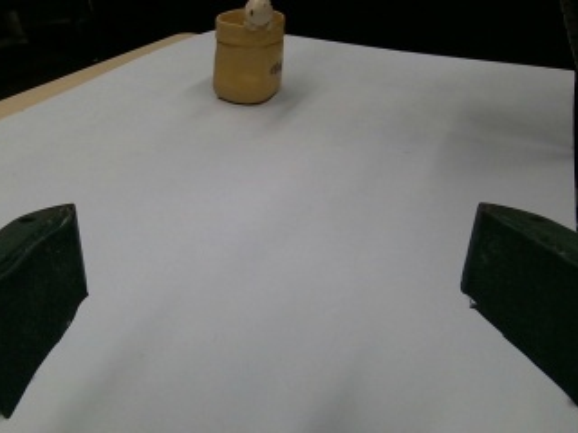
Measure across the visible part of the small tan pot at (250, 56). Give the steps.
Actual span ≈ 7.1 cm
Edge pixels: (247, 103), (250, 29)
Span in pixels = sqrt((250 - 247)^2 + (103 - 29)^2) = 74 px
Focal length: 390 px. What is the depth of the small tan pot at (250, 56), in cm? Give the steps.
Depth = focal length * actual span / span in pixels = 390 * 7.1 / 74 = 37.4 cm
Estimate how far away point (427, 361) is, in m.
0.189
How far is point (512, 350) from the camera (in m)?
0.193
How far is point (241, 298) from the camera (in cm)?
22.1
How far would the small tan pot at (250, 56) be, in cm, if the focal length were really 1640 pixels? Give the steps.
Depth = focal length * actual span / span in pixels = 1640 * 7.1 / 74 = 157.4 cm
